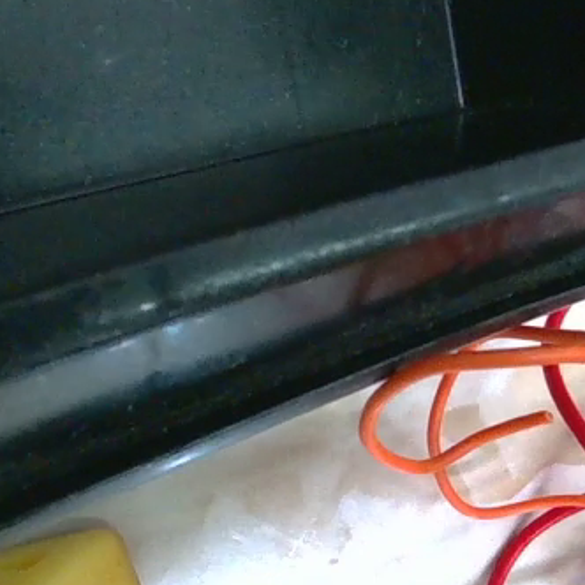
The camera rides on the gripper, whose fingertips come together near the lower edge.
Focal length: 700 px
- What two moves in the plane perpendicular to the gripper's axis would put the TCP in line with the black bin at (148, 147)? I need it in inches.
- Left 1.0 inches, up 2.0 inches.
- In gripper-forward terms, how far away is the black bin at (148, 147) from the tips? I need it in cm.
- ~1.9 centimetres.
